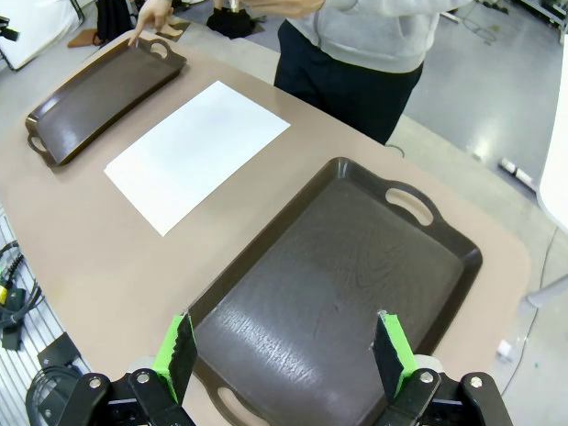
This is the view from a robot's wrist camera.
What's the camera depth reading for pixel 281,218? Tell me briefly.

Around 18.9 inches.

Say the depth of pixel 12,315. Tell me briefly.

21.3 inches, roughly.

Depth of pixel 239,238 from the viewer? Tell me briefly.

About 19.5 inches.

